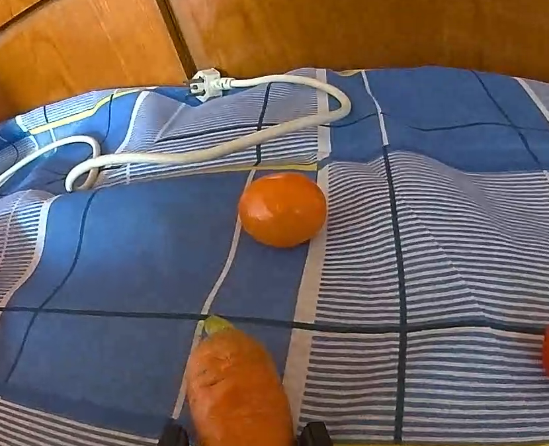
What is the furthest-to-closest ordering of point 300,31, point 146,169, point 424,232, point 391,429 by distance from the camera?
point 300,31 → point 146,169 → point 424,232 → point 391,429

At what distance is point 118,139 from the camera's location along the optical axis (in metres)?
0.344

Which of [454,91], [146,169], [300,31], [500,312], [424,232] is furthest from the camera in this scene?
[300,31]

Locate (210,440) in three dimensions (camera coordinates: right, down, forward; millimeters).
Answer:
(-17, 58, 98)

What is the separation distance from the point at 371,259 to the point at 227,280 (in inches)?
2.44

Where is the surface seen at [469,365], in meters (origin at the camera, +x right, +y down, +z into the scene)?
(0.067, 0.044, 0.120)

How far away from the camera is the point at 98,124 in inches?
14.81

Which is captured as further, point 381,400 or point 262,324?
point 262,324

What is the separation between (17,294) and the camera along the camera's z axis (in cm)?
20.1

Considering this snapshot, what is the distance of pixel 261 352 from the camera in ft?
0.394

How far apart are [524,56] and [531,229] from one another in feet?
0.823

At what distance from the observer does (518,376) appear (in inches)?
4.42

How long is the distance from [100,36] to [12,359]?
333 millimetres

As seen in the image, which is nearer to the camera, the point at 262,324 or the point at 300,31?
the point at 262,324

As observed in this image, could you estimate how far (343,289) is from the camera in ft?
0.518

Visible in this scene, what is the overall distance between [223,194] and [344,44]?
0.216 m

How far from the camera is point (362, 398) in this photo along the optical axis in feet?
0.392

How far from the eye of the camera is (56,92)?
0.404 m

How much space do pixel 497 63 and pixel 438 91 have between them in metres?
0.111

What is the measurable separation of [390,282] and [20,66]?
456mm

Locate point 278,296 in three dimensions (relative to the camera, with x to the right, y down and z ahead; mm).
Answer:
(2, 30, 162)

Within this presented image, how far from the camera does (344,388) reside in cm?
12.4

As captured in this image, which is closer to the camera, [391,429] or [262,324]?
[391,429]
